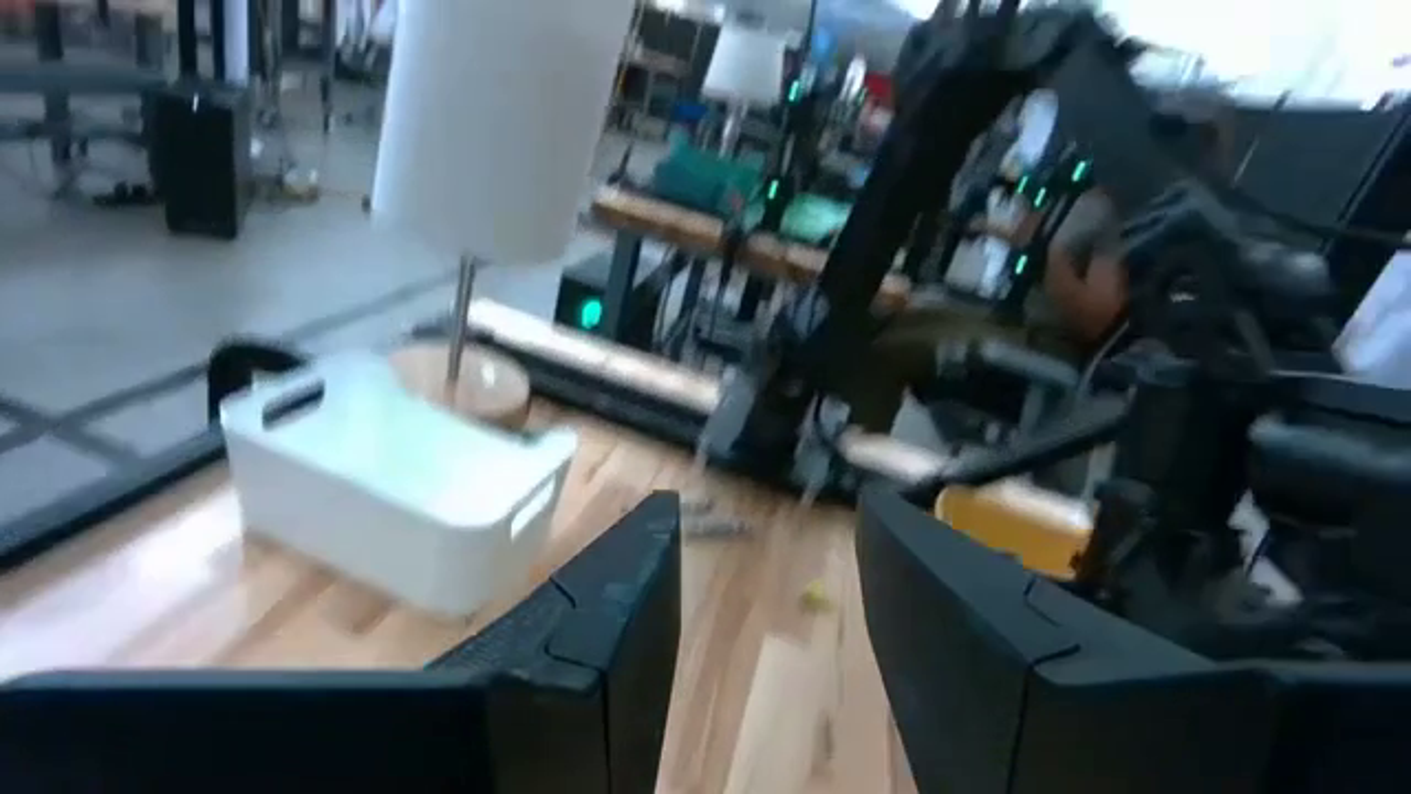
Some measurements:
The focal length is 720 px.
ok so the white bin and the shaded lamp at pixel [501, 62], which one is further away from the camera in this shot shaded lamp
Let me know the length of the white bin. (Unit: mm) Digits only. 214
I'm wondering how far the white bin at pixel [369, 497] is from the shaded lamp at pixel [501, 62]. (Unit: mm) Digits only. 297
